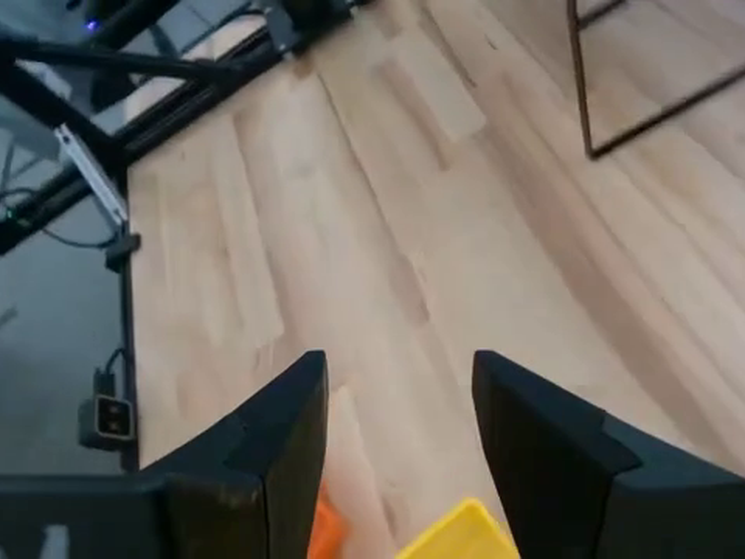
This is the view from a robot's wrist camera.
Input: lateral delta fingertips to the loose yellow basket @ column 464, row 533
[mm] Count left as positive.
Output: -58
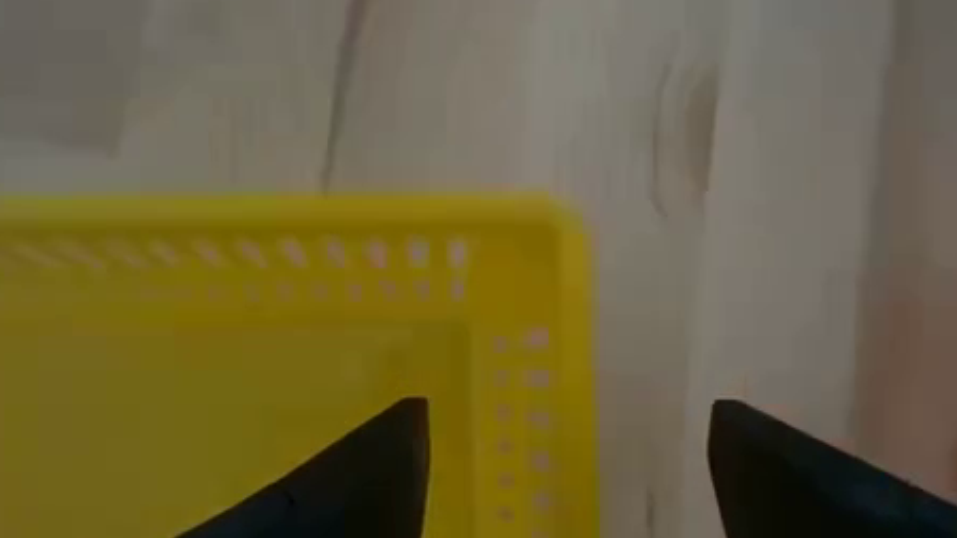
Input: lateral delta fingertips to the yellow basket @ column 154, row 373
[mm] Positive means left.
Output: +92
